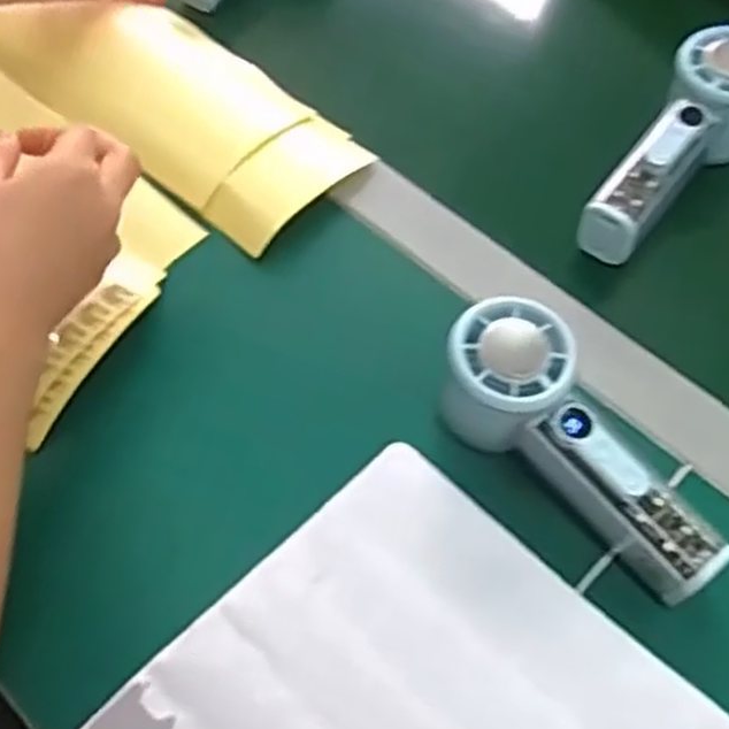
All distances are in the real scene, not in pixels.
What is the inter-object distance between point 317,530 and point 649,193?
0.26m

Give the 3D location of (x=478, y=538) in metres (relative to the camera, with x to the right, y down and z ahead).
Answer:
(0.051, 0.078, 0.401)

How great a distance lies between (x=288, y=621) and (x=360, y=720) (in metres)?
0.05

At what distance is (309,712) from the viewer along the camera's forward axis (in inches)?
14.67

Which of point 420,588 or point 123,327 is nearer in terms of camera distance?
point 420,588

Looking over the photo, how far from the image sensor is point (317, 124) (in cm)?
55.5

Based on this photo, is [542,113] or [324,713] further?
[542,113]

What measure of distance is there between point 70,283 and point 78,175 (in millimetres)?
49

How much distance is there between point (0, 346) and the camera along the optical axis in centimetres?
37.8

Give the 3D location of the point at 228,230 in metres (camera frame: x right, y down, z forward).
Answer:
(-0.077, -0.075, 0.506)

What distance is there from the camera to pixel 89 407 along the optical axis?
465 mm

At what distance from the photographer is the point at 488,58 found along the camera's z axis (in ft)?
2.46

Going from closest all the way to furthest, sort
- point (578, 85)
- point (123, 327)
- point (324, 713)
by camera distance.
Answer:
point (324, 713), point (123, 327), point (578, 85)

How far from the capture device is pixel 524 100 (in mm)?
750

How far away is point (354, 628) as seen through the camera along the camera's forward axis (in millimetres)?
387

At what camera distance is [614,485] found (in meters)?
0.40

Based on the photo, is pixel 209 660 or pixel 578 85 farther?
pixel 578 85

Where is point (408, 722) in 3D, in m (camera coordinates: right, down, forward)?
(0.018, 0.149, 0.371)

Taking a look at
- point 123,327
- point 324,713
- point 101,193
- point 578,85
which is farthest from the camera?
point 578,85

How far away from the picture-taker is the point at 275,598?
0.39m

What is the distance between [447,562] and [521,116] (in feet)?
1.55

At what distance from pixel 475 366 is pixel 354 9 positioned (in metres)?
0.44

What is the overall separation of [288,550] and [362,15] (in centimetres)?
49.6
